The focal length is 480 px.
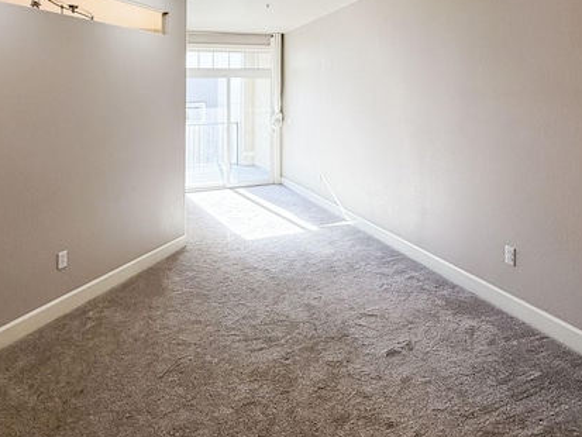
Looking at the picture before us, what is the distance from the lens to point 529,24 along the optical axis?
294 cm

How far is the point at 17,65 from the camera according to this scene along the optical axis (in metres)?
2.70

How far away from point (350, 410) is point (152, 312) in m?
1.58

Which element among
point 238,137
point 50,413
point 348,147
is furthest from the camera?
point 238,137

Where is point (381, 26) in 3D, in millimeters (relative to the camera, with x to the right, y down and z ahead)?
(864, -1857, 4545)

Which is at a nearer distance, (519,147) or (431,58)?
(519,147)

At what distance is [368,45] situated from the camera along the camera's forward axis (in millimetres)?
4828

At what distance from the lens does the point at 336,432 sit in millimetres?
2139

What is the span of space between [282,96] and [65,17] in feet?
15.3

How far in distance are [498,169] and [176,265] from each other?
266 cm

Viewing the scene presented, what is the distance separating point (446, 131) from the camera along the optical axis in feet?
12.4

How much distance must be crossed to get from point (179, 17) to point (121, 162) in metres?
1.53

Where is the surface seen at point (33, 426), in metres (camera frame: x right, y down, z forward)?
(-1.13, 0.91, 2.11)

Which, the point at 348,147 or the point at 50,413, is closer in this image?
the point at 50,413

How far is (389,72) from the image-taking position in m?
4.50

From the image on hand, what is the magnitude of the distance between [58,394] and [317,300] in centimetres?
179

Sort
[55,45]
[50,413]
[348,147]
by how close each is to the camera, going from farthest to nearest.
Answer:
[348,147]
[55,45]
[50,413]

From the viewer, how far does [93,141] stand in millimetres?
3349

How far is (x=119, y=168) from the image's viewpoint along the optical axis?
364 centimetres

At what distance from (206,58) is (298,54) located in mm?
1443

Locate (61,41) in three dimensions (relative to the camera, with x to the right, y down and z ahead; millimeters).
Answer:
(-1480, -1141, 2973)

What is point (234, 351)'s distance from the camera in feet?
9.14

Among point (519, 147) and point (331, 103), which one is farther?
point (331, 103)
